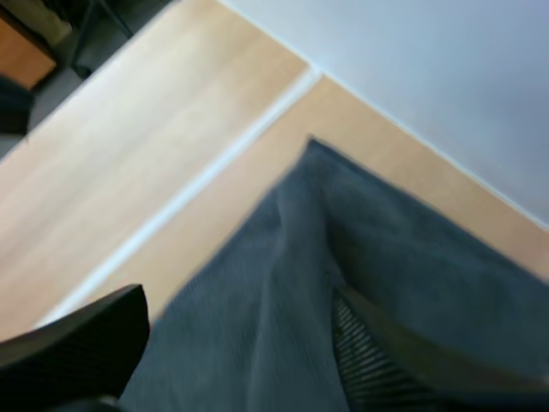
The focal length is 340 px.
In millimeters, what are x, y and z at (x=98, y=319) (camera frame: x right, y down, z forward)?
(-47, 29, 86)

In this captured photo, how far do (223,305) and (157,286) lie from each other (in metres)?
0.060

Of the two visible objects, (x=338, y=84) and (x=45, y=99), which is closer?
(x=338, y=84)

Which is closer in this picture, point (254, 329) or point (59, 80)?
point (254, 329)

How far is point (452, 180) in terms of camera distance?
207 mm

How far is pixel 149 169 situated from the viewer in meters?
0.298

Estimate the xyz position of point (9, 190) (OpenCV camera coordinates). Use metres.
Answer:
(-0.292, -0.020, 0.361)

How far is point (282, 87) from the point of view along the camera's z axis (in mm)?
279

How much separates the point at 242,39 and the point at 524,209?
270mm

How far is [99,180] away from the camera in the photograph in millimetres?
316

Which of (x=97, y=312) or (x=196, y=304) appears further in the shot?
(x=196, y=304)

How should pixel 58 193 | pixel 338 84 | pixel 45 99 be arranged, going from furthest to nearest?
pixel 45 99 → pixel 58 193 → pixel 338 84

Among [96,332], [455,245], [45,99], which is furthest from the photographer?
[45,99]

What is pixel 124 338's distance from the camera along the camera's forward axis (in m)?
0.100

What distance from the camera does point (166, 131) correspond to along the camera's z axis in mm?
307

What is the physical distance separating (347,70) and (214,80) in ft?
0.439

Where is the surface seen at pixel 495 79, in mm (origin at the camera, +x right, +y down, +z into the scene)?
(85, -50, 129)

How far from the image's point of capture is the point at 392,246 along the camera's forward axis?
20.6 centimetres

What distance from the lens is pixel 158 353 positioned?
0.761ft

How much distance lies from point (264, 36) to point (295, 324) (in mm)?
253

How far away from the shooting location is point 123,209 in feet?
0.961

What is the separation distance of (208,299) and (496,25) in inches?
8.42

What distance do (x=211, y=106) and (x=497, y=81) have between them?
227 millimetres
